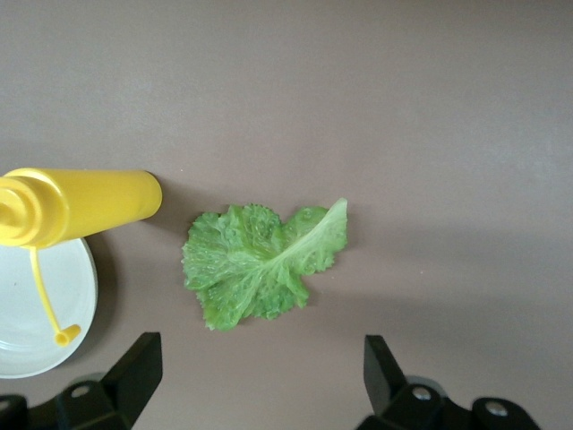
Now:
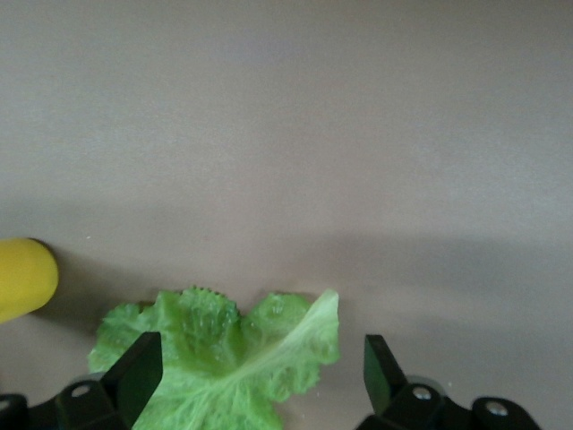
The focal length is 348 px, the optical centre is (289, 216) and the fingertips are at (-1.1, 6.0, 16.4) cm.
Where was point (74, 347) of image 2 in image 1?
[172, 242]
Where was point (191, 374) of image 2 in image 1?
[251, 257]
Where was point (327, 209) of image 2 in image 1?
[341, 151]
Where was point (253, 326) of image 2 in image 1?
[291, 229]
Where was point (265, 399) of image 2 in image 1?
[298, 277]
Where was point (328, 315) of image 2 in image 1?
[340, 214]
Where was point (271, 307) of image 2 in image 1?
[303, 215]
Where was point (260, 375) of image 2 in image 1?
[295, 258]
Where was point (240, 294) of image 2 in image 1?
[282, 209]
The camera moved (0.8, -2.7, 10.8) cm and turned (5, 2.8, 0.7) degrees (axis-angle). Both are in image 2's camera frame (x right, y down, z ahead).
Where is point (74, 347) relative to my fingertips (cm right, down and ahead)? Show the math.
In image 1: (172, 242)
Lens distortion: small
With the camera's turn undone = (172, 242) rotated by (-5, -2.8, -0.7) degrees = (152, 275)
Disparity in x = 152 - 74 = 78 px
Pixels from centre = 152 - 289 = -137 px
Depth = (focal length * move right - pixels from centre * move ahead) / disparity = (348 * 0.8 - (-137) * 10.8) / 78 = (278.4 - (-1479.6)) / 78 = 1758 / 78 = 22.5 cm
Right of the camera ≈ -14.0 cm
Down from the camera ≈ 8.6 cm
From the fingertips = (right, down, depth) - fingertips = (-14.0, 8.6, 22.5) - (-1.1, 6.0, 16.4) = (-12.9, 2.6, 6.1) cm
Would closing now pinch that exact spot? no
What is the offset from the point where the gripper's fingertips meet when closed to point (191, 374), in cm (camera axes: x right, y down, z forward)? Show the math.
In image 1: (251, 257)
Lens distortion: small
With the camera's turn undone = (251, 257) rotated by (-5, -2.8, -0.7) degrees = (234, 289)
Disparity in y = 289 - 374 = -85 px
Pixels from centre = 289 - 216 = 73 px
Depth = (focal length * move down - pixels from centre * move ahead) / disparity = (348 * (-2.7) - 73 * 10.8) / (-85) = (-939.6 - 788.4) / (-85) = -1728 / (-85) = 20.3 cm
Right of the camera = (x - centre x) * depth / focal length = (191 - 289) * 20.3 / 348 = -5.7 cm
Down from the camera = (y - centre y) * depth / focal length = (374 - 216) * 20.3 / 348 = 9.2 cm
From the fingertips = (right, down, depth) - fingertips = (-5.7, 9.2, 20.3) - (-1.1, 6.0, 16.4) = (-4.6, 3.2, 3.9) cm
Would closing now pinch that exact spot? no
